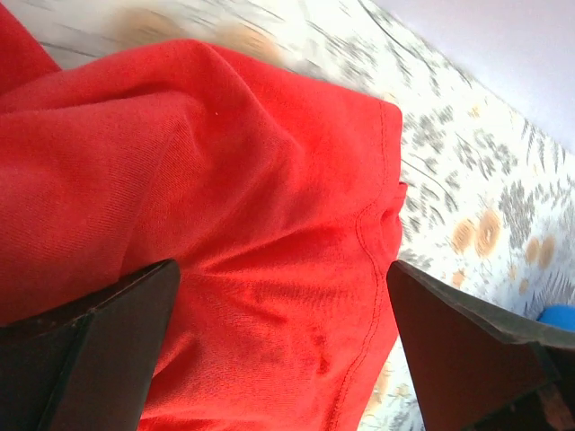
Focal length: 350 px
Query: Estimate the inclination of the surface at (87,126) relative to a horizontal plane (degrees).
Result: 25°
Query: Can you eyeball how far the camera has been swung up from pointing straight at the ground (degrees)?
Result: 35°
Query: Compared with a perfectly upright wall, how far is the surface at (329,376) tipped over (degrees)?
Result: 82°
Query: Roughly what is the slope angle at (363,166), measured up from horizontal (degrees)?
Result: 15°
